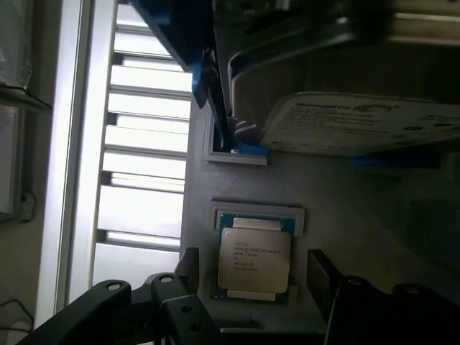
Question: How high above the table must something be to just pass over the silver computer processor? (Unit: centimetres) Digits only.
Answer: 1.7

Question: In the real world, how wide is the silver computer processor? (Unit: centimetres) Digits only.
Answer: 4.2

